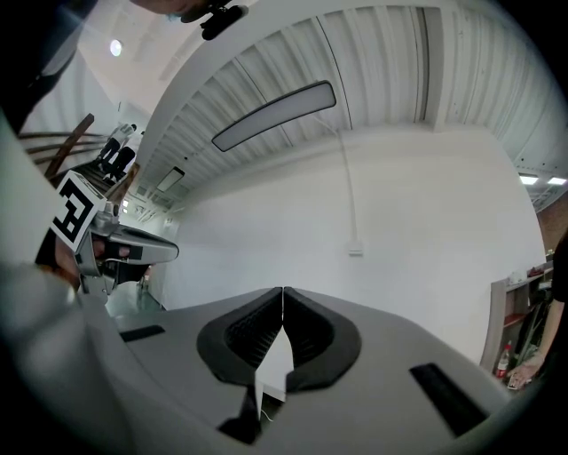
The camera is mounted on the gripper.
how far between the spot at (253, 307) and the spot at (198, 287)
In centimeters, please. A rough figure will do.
180 cm
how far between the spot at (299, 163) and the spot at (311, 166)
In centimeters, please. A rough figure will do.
15 cm
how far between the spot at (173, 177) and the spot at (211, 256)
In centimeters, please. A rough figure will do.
156 cm
